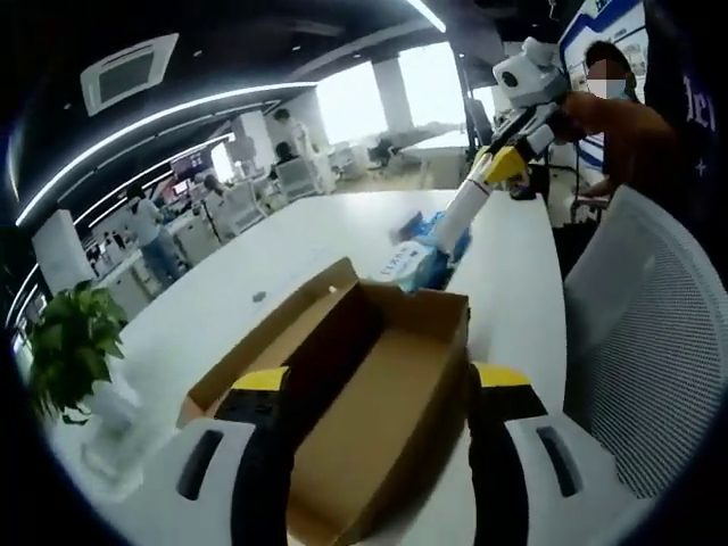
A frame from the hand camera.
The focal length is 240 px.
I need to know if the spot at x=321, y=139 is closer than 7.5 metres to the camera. yes
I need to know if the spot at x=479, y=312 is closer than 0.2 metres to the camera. no
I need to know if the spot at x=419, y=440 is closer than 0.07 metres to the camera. no
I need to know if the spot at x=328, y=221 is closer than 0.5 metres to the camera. no
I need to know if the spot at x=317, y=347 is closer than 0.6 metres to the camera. yes
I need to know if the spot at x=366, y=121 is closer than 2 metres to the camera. no
